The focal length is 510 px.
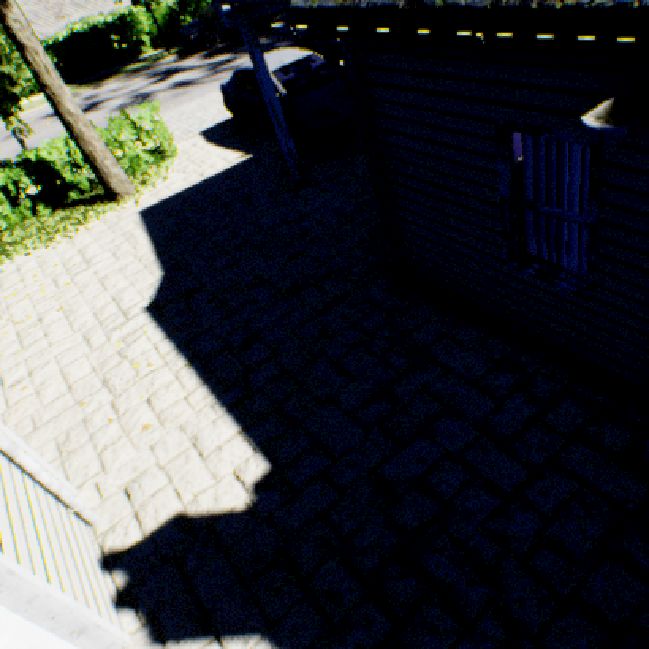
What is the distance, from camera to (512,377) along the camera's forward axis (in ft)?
17.4

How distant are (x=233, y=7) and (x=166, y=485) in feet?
24.8

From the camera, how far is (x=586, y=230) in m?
4.55

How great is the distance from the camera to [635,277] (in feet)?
12.8

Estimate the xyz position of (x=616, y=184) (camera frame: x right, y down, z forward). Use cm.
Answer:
(222, -107, 360)

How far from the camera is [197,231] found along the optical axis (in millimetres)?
10141

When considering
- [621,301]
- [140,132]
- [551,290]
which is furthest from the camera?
[140,132]

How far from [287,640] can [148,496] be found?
89.7 inches

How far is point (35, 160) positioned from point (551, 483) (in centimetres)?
1332

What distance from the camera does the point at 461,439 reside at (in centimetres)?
494

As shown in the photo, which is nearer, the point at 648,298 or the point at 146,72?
the point at 648,298

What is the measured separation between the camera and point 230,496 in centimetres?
529

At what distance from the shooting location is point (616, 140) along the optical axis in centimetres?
248

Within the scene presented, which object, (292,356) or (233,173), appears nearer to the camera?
(292,356)

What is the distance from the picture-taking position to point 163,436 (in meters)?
6.22

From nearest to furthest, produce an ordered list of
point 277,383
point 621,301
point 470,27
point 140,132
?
1. point 470,27
2. point 621,301
3. point 277,383
4. point 140,132

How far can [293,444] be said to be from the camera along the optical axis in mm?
5546

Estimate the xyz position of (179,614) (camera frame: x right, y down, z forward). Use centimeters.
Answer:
(-121, 249, 454)

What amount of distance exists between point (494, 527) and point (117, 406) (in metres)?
4.92

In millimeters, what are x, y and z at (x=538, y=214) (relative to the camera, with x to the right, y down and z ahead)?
(2183, -1115, 4892)

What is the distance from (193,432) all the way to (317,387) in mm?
1513

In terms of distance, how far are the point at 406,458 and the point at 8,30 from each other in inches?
443

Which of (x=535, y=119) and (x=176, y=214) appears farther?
(x=176, y=214)
